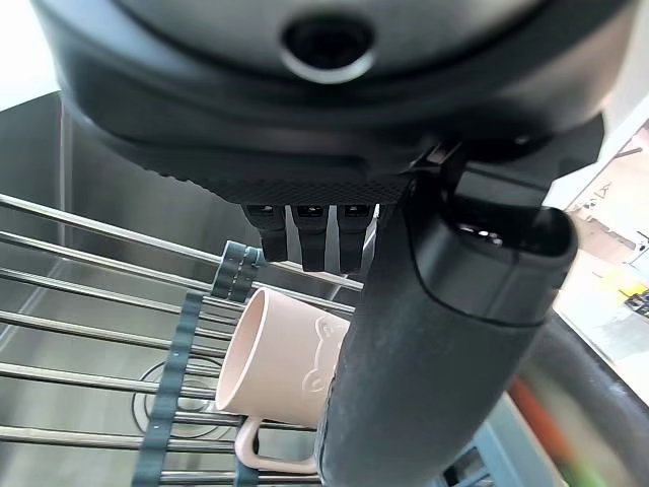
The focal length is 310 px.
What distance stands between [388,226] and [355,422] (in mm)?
54

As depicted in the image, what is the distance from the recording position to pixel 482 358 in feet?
0.209

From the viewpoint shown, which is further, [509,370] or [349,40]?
[509,370]

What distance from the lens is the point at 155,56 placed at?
4.3 cm

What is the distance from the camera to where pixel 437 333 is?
6.4cm

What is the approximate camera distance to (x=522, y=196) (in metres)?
0.060

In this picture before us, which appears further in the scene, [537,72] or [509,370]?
[509,370]

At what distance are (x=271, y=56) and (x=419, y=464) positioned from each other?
0.098 m

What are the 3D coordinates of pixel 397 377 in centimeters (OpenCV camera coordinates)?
(1.4, 2.9, 7.1)

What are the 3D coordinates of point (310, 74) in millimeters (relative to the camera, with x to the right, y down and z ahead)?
(-4, -27, 46)

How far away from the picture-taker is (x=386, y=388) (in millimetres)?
74

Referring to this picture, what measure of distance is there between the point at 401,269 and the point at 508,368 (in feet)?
0.101

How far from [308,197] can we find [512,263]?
55 millimetres

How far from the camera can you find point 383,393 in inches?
2.95

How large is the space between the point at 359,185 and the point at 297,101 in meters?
0.035

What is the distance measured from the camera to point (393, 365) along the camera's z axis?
2.78 inches

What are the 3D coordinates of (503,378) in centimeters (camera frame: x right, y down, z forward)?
(3.6, 2.7, 6.6)

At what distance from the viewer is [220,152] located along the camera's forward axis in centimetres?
5.6

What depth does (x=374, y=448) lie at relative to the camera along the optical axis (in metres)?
0.083

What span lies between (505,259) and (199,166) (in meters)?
0.061
